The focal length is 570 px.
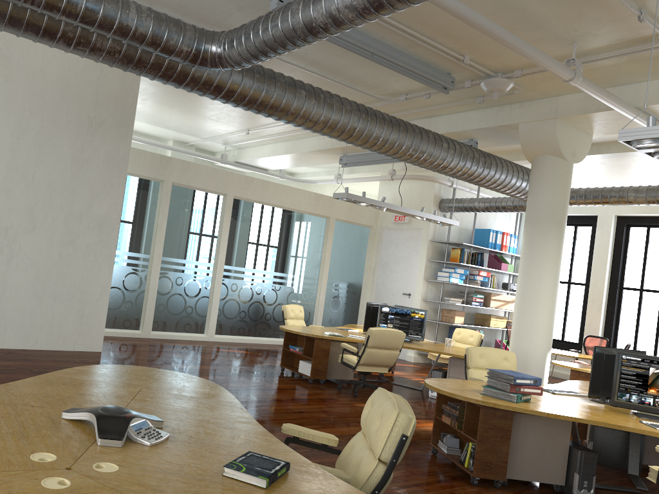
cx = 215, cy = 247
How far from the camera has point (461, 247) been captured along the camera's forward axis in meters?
13.3

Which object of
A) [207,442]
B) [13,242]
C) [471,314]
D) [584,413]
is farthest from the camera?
[471,314]

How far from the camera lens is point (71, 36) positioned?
16.6ft

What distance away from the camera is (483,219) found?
14.0 metres

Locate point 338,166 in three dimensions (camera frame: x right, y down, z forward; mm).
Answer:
(3119, -2026, 14434)

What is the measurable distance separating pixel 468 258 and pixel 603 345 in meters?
3.28

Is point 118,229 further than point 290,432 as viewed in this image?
Yes

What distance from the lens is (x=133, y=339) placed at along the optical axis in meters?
10.4

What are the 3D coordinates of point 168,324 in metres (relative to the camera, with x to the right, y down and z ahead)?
(-0.93, 1.52, 11.21)

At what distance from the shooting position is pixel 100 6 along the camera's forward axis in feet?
15.2

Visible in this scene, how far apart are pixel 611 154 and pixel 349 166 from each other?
436 cm

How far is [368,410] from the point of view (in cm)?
320

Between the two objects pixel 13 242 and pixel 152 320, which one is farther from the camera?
pixel 152 320

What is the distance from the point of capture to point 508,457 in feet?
16.3

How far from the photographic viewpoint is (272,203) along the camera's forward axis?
12.4m

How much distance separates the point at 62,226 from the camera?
8.35 m

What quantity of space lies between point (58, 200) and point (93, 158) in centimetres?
83

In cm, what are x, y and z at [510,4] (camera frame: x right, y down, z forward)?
(284, -233, 550)

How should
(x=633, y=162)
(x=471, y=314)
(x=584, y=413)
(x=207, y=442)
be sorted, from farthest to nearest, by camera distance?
(x=471, y=314), (x=633, y=162), (x=584, y=413), (x=207, y=442)

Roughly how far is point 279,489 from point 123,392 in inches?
56.3

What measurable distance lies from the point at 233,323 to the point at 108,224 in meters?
4.36

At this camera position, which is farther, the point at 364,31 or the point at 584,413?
the point at 364,31

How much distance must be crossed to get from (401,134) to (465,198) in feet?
19.8
